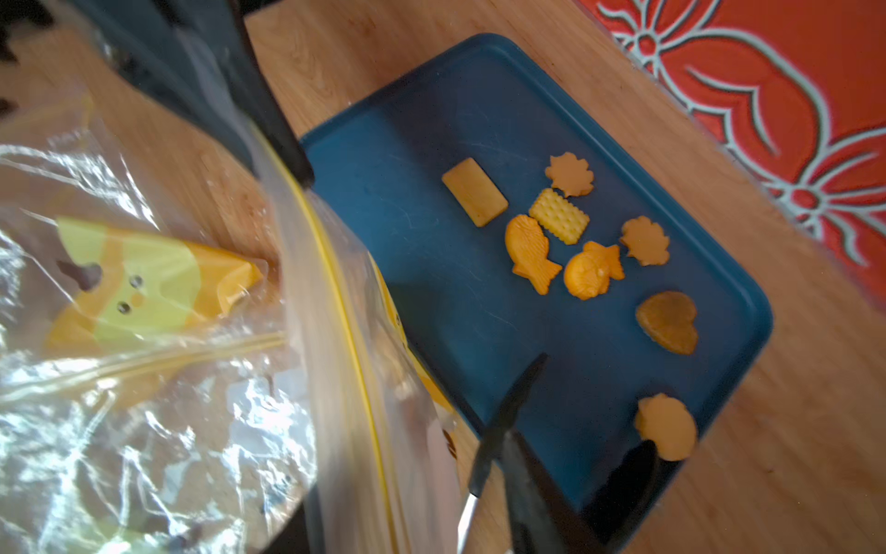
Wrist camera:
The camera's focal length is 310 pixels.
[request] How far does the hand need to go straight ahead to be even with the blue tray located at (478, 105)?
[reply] 11.4 in
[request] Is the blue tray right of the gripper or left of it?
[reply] right
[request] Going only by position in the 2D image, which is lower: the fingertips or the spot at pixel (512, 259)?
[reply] the fingertips
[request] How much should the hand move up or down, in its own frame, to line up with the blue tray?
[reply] 3.4 in up
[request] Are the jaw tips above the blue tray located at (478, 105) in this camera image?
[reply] no
